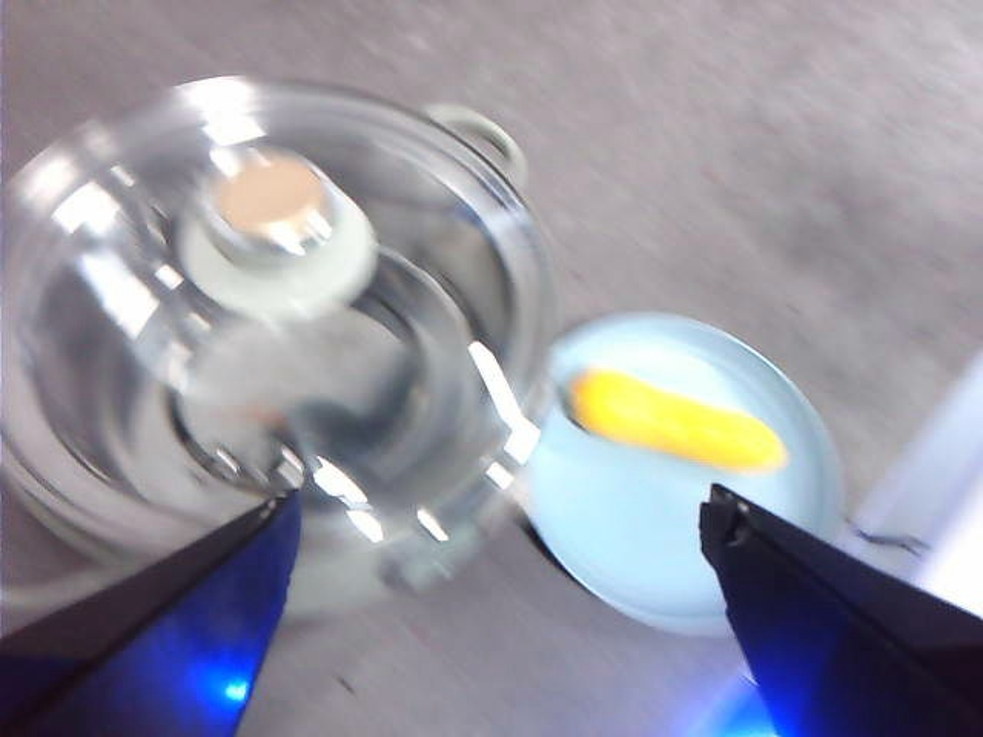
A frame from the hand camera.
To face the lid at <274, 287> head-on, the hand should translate 0.085 meters to the left and 0.009 meters up.
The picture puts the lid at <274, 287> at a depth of 0.260 meters.
